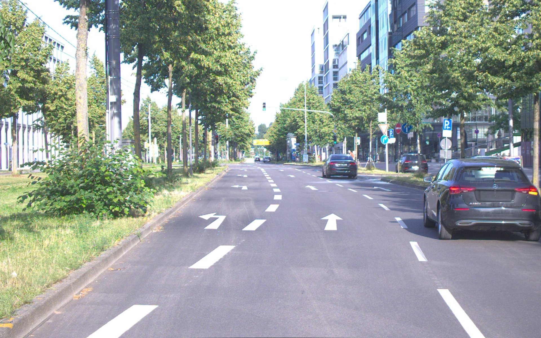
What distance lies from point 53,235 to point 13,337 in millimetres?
8112

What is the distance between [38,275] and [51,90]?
5957 centimetres

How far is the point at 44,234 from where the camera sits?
15.6 meters

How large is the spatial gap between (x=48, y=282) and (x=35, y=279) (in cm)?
24

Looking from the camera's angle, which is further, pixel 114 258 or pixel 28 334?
pixel 114 258

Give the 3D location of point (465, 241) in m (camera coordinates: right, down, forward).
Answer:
(3.47, 1.33, 17.04)

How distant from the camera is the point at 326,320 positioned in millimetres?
9075

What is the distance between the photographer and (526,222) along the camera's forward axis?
15.9 m

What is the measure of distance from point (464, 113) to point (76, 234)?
2826 centimetres

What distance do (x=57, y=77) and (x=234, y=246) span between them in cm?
4581

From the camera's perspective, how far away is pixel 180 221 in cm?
2101

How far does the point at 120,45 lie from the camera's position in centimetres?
2401

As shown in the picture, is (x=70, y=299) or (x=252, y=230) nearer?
(x=70, y=299)

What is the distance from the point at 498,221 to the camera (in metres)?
16.0

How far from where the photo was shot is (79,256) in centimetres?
1210

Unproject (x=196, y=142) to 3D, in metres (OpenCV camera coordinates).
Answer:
(-3.70, -1.18, 49.48)

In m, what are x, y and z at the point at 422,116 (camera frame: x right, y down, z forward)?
(7.80, -2.46, 49.04)

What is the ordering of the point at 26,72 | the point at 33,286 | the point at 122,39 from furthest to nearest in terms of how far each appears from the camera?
the point at 26,72 > the point at 122,39 > the point at 33,286

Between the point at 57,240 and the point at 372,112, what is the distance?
55903 millimetres

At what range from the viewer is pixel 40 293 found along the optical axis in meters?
9.29

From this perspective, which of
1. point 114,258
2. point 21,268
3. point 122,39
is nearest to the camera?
point 21,268

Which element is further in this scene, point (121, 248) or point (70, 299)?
point (121, 248)

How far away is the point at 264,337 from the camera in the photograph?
26.8ft
